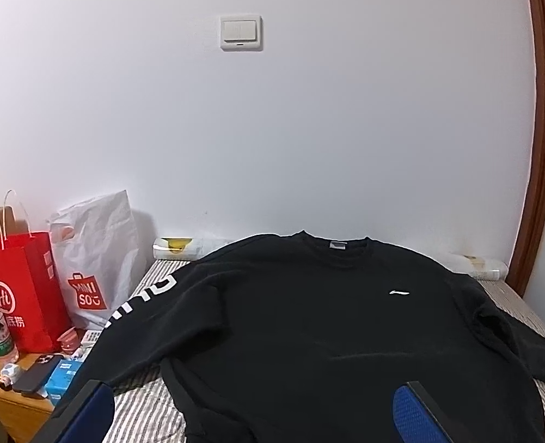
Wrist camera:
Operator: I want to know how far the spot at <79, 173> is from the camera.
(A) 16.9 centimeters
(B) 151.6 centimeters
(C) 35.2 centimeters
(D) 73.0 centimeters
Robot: D
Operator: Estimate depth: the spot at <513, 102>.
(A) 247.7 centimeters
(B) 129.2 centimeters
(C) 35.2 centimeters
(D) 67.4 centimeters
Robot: D
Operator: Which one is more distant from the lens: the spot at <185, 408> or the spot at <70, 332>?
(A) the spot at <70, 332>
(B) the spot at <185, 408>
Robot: A
